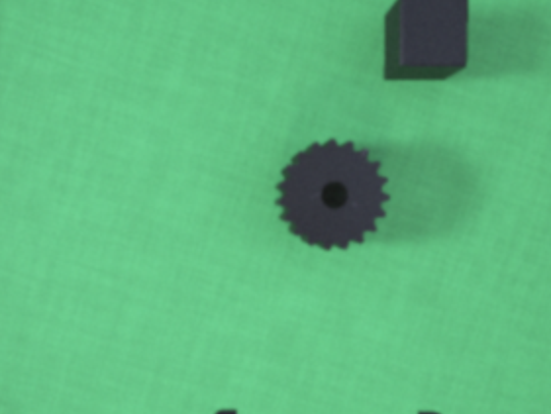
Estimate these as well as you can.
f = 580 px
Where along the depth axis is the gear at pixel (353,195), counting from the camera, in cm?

18.6 cm

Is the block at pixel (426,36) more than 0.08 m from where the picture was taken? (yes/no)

yes

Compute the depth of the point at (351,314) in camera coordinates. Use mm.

210 mm

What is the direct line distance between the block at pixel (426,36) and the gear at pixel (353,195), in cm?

5.5 cm

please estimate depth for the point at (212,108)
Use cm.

20.7 cm

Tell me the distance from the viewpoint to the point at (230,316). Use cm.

20.7 cm

